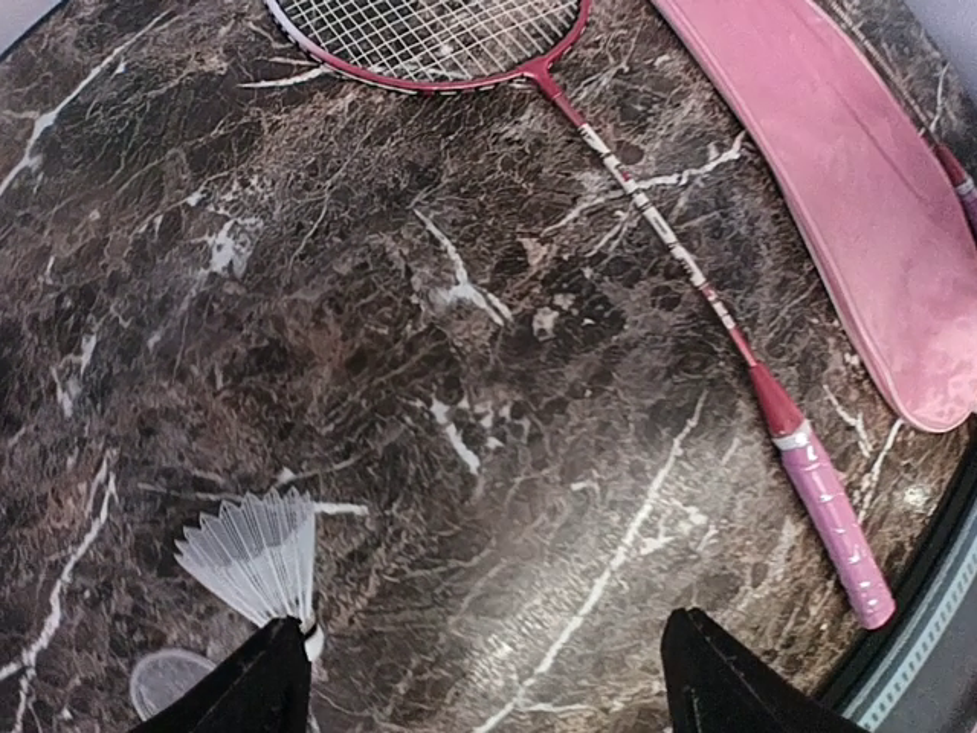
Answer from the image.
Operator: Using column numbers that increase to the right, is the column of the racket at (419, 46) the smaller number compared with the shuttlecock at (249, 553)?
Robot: no
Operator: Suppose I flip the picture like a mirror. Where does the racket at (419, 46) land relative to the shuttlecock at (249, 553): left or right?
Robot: left
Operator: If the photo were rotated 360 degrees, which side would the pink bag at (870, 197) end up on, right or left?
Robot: right
